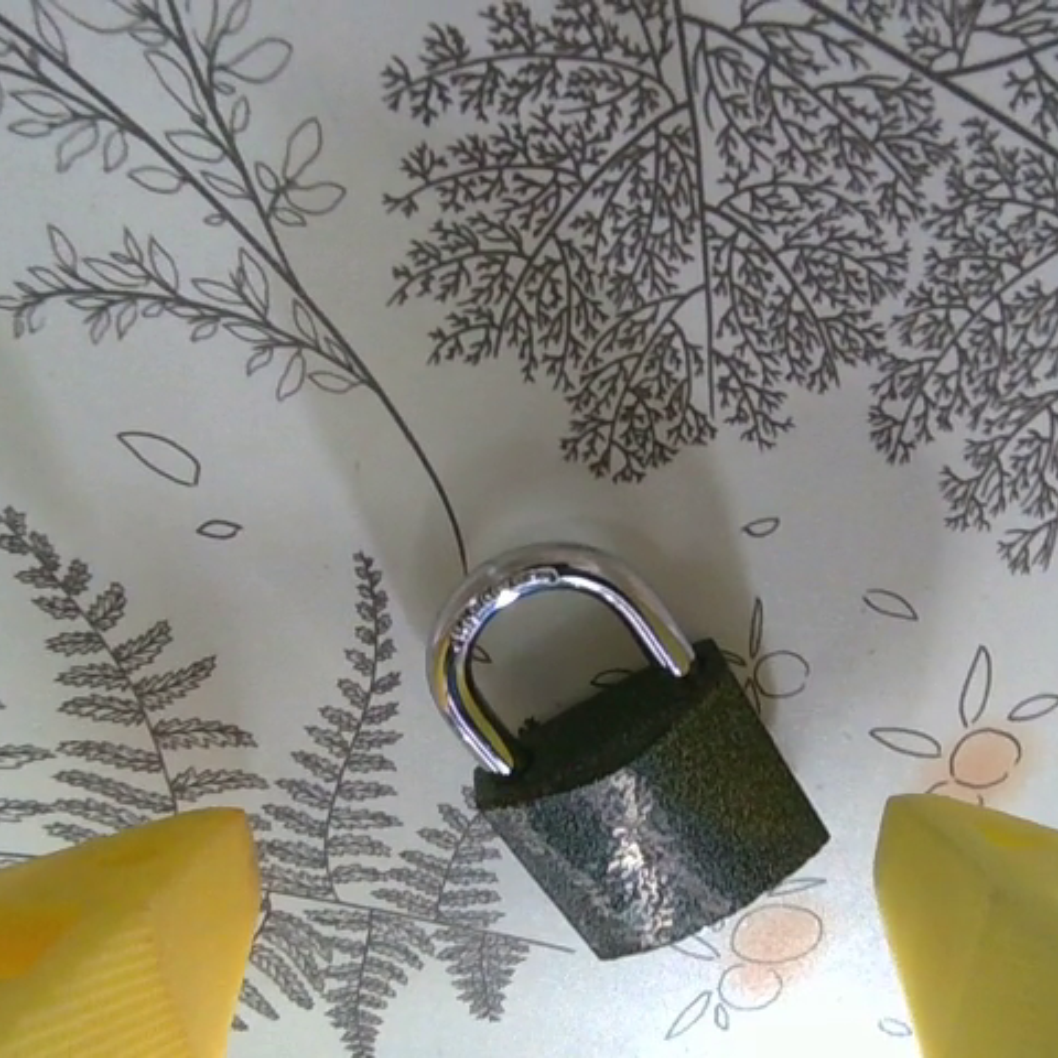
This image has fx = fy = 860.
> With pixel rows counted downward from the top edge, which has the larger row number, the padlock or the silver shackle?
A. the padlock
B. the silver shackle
A. the padlock
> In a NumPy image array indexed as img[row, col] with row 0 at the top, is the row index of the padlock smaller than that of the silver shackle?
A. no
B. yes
A. no
